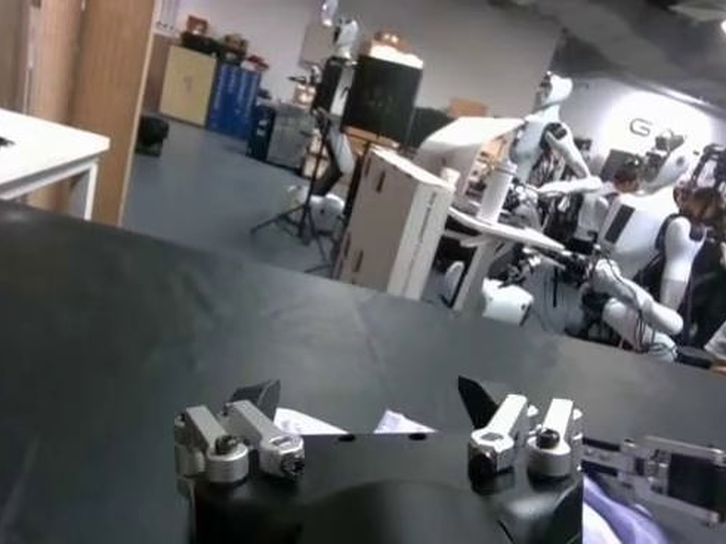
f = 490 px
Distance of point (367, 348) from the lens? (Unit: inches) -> 19.7 inches
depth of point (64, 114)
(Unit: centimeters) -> 196.7 centimeters
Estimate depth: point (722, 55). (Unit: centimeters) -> 570.4 centimeters
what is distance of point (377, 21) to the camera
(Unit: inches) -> 237.5 inches
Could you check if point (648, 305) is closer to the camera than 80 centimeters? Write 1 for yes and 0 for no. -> 0
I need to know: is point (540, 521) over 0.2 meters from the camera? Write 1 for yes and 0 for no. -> 0
